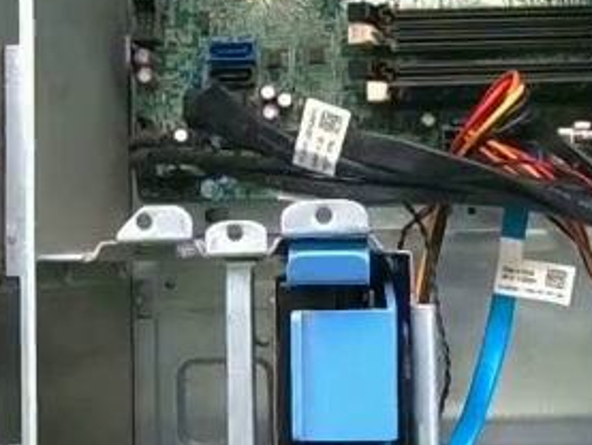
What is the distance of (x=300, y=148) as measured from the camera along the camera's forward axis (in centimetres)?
24.3

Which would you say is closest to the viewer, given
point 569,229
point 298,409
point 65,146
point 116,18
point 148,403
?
point 298,409

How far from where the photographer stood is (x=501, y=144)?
0.264 m

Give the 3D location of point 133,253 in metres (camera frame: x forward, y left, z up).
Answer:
(0.183, 0.034, -0.007)

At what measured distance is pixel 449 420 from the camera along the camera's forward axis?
1.042 ft

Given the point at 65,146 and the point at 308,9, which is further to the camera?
the point at 308,9

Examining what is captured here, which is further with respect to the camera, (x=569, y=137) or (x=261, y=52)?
(x=261, y=52)

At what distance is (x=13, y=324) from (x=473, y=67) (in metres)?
0.195

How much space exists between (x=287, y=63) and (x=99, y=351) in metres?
0.123

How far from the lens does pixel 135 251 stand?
0.593 feet

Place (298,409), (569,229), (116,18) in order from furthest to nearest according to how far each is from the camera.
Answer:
(116,18) > (569,229) > (298,409)

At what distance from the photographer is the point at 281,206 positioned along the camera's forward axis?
1.064 ft

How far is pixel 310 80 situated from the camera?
0.314 m

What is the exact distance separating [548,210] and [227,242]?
0.117 meters

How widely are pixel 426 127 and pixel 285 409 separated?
0.530 ft

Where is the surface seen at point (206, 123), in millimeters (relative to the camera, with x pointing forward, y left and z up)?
(269, 28, 31)

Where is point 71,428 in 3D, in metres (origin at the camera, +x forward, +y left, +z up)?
(0.252, 0.065, -0.060)

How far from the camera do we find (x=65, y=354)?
252 millimetres

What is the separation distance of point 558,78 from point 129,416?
0.198 metres

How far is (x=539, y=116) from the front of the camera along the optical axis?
302mm

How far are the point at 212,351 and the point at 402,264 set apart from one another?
161mm

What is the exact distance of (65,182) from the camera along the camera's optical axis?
24.4cm

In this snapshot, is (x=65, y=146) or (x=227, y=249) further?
(x=65, y=146)
